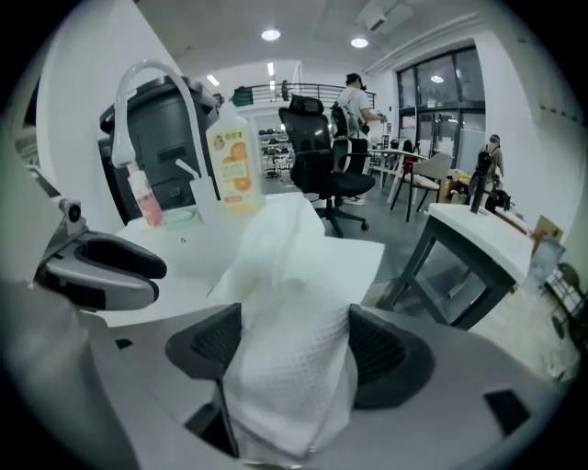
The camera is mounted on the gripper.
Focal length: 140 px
I'm checking: the spot at pixel (310, 166) further than 0.5 metres from the camera? (Y/N) Y
Along the viewing direction, how far away is the spot at pixel (401, 142) (m)? around 3.40 metres
Which one is more in the foreground, the spot at pixel (403, 224) or the spot at pixel (282, 134)? the spot at pixel (403, 224)
Need depth of the spot at pixel (408, 151) from the camera. (Unit: m) around 3.42 metres
Camera distance of the spot at pixel (376, 201) (m)? around 1.81 metres
How much distance lies between the spot at pixel (282, 134) and the spot at pixel (403, 224), point to point (m)? around 5.05 metres
Guess how far the spot at pixel (322, 110) is from the lens. (Unit: m) around 0.94 metres
